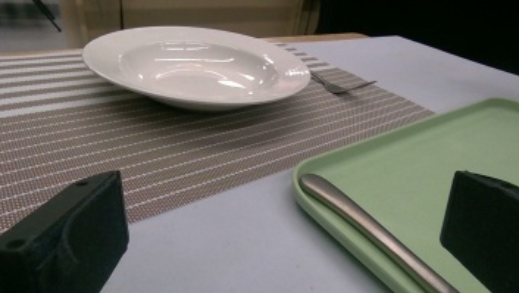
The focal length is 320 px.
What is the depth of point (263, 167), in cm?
23.6
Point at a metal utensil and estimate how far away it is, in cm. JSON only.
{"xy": [315, 186], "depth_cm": 20.9}
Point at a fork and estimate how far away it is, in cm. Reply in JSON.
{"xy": [333, 87], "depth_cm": 38.4}
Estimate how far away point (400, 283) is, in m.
0.15
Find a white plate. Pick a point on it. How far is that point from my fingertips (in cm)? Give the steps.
Where the fingertips would meet: pixel (277, 198), depth ≈ 11.4 cm
White plate: pixel (212, 69), depth ≈ 35.9 cm
Ahead = object depth - fingertip depth = 35.9 - 11.4 = 24.5 cm
Right of the fingertips ≈ -5.2 cm
Down from the fingertips ≈ -12.8 cm
Distance = √(ahead² + right² + down²) = √(24.5² + (-5.2)² + (-12.8)²) = 28.1 cm
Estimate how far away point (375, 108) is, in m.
0.35
